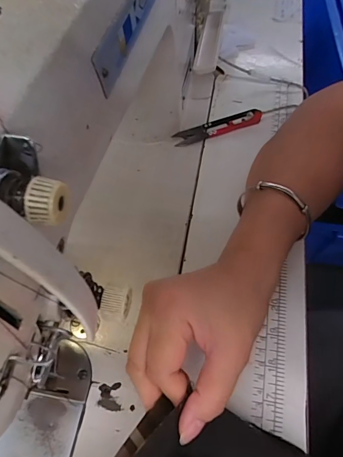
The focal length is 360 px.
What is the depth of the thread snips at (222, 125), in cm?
42.2
